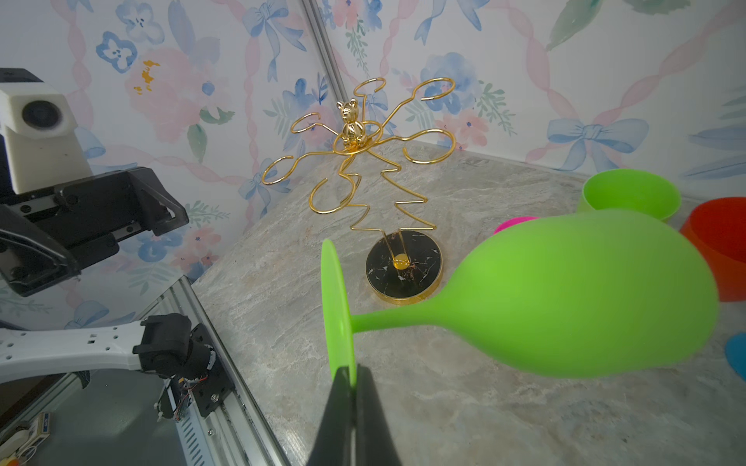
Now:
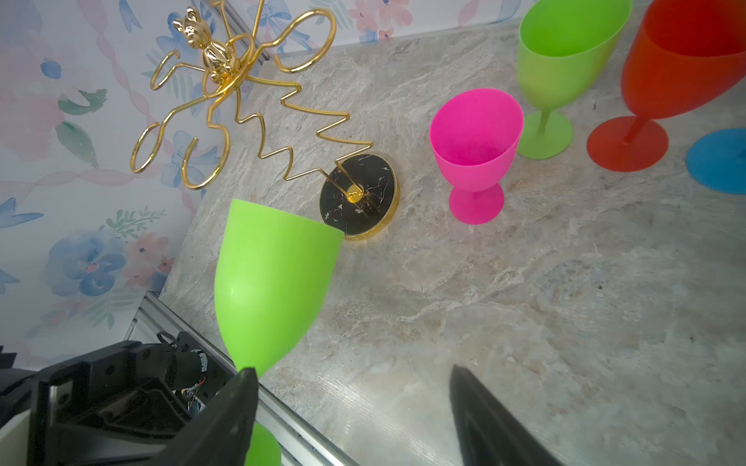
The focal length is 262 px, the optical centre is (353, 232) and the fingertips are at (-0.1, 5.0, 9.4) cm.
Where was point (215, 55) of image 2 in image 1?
[354, 129]
